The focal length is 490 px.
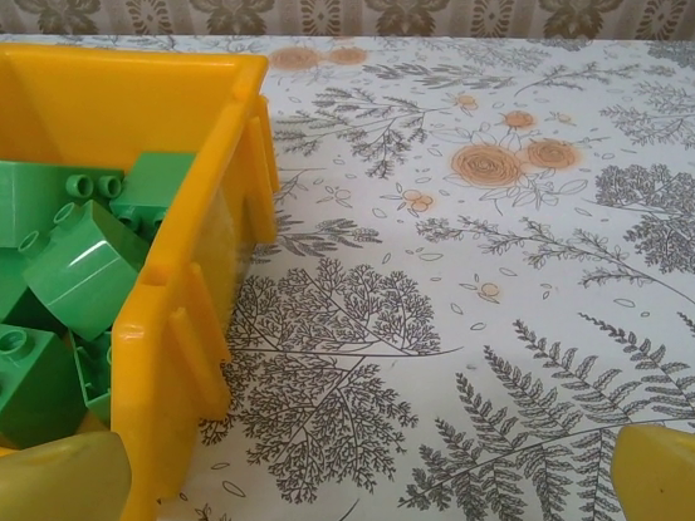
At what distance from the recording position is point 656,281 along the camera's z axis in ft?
0.71

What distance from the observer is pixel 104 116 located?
8.87 inches

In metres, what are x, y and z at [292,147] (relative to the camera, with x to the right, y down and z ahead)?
(-0.033, -0.067, 0.296)

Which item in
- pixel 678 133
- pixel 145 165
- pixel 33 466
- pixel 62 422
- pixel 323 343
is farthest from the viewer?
pixel 678 133

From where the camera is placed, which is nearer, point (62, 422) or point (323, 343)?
point (62, 422)

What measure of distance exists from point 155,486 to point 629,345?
0.593ft

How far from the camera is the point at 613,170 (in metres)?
0.27

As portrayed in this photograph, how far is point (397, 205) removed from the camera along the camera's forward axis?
0.26m

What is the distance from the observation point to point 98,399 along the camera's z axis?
15.8 cm

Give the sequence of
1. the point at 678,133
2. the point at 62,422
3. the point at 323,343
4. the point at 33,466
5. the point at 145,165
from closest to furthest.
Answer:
the point at 33,466
the point at 62,422
the point at 323,343
the point at 145,165
the point at 678,133

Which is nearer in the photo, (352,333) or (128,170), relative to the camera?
(352,333)

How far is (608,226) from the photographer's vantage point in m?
0.24

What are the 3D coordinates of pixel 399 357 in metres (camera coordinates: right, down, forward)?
(0.021, 0.039, 0.196)

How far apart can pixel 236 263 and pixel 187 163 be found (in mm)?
58

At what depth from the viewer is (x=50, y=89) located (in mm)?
218

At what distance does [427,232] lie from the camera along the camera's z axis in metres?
0.24

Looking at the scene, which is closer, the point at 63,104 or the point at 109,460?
the point at 109,460

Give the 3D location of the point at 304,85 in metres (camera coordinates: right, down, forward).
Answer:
(-0.030, -0.122, 0.346)

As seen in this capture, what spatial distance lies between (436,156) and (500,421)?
163 mm

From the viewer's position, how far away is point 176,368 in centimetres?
13.9

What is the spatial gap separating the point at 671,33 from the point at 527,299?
0.34 m

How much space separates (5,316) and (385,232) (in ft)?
0.52

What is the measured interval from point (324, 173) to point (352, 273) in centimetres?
7.6
